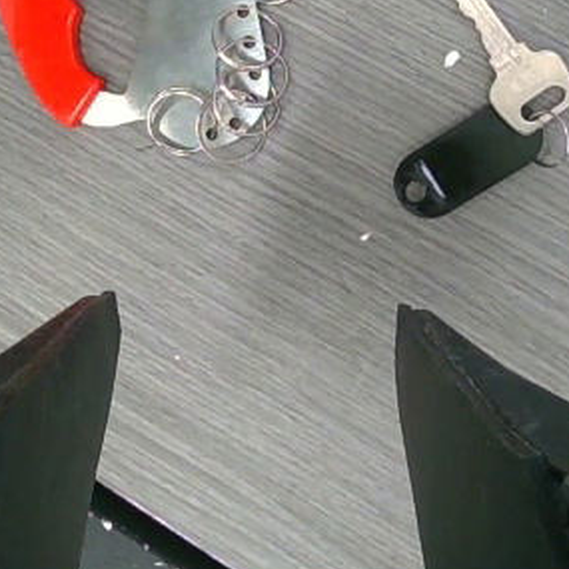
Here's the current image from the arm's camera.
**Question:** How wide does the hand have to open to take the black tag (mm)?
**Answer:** 21mm

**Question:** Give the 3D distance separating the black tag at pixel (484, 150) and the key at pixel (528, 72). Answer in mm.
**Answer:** 27mm

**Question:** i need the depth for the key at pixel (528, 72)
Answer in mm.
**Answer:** 235mm

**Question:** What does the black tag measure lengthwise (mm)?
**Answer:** 40mm

